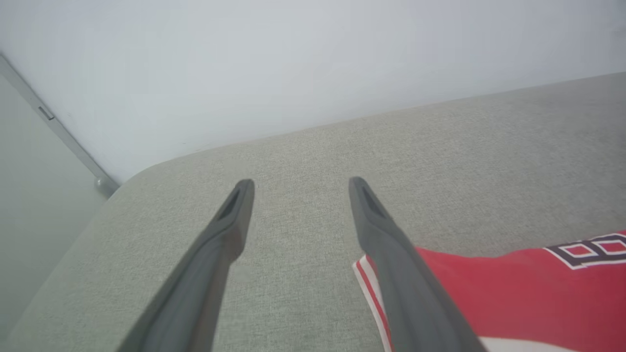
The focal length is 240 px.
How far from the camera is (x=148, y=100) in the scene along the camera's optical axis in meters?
0.57

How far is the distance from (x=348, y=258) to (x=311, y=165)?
15.2cm

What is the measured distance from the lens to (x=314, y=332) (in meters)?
0.18

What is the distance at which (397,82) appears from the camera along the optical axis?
1.847 ft

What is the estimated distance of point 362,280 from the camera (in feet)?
0.66

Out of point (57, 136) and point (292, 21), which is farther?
point (57, 136)

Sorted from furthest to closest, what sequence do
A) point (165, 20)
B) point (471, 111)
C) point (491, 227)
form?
point (165, 20) > point (471, 111) > point (491, 227)

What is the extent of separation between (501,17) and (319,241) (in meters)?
0.61

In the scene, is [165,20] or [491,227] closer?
[491,227]

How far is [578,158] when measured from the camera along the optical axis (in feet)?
0.82

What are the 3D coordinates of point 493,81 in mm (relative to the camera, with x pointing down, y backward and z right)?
(-215, -570, 444)

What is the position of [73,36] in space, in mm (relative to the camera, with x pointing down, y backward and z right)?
(-281, -472, -508)

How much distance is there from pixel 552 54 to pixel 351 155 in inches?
23.88

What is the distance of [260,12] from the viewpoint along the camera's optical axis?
1.530ft

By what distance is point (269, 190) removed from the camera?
312 mm

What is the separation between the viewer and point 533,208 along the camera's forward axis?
8.58 inches

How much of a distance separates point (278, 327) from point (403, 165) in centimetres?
22.3

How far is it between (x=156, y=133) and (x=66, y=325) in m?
0.51

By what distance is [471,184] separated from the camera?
9.99 inches

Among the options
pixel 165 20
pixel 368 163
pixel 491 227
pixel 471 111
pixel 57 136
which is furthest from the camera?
pixel 57 136

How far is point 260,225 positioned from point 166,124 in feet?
1.67

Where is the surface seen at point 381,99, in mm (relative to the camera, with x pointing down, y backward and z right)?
(-171, -591, 171)

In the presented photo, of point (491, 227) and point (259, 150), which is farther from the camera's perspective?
point (259, 150)
